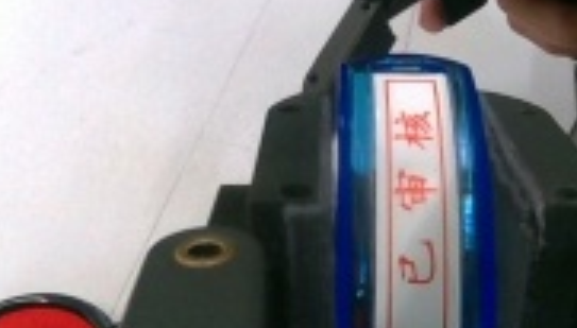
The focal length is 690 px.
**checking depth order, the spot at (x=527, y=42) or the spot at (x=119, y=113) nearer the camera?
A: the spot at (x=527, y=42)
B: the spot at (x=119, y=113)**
B

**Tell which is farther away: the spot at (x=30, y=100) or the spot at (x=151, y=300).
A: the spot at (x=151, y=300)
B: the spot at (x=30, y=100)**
B

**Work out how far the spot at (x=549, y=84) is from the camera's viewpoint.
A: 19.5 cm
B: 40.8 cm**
B

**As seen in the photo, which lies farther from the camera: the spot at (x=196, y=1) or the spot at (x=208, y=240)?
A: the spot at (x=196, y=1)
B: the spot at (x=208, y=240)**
A

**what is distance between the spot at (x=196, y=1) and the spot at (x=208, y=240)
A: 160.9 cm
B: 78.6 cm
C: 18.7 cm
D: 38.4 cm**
D

